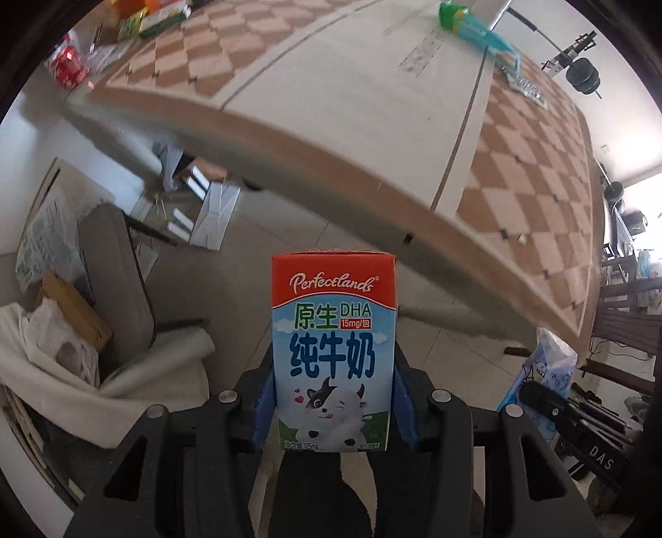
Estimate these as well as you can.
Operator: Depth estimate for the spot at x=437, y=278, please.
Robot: The depth of the spot at x=437, y=278 is 239mm.
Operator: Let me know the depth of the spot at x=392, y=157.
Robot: Along the camera's viewing axis, the spot at x=392, y=157 is 198mm out.
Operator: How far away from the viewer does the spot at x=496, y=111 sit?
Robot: The z-distance from the camera to the spot at x=496, y=111 is 222mm.
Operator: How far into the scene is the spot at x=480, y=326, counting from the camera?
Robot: The scene depth at the spot at x=480, y=326 is 471mm.
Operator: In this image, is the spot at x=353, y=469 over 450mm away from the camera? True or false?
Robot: true
